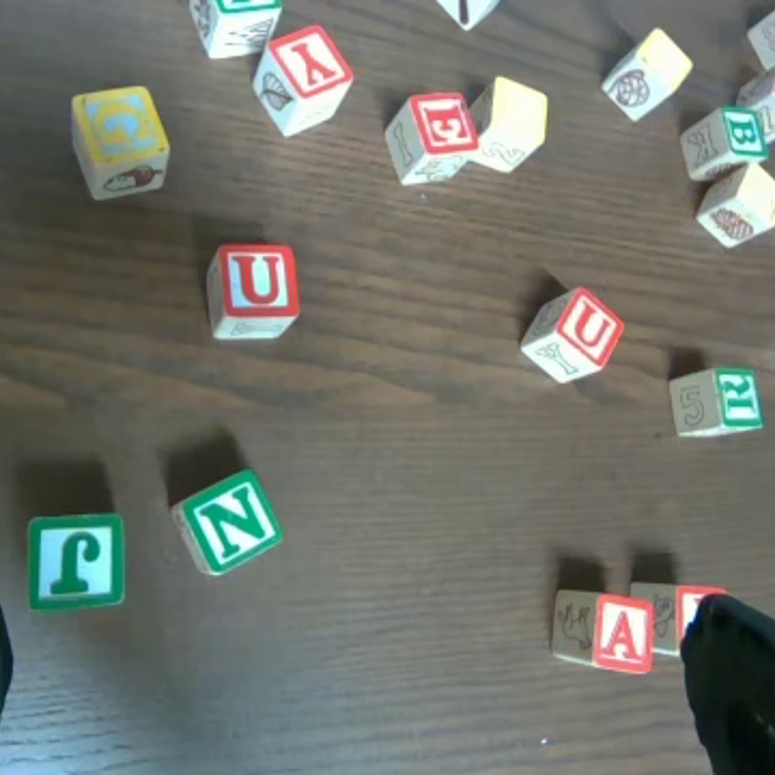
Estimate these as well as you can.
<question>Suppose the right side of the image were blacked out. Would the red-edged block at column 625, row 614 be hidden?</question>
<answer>yes</answer>
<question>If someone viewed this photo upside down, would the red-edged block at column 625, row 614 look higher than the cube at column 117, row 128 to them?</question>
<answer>yes</answer>
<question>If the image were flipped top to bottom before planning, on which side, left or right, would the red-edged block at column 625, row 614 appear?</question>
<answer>right</answer>
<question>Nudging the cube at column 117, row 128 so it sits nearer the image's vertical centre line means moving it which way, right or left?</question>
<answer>right</answer>
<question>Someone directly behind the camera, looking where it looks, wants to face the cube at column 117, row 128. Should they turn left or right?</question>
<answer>left</answer>
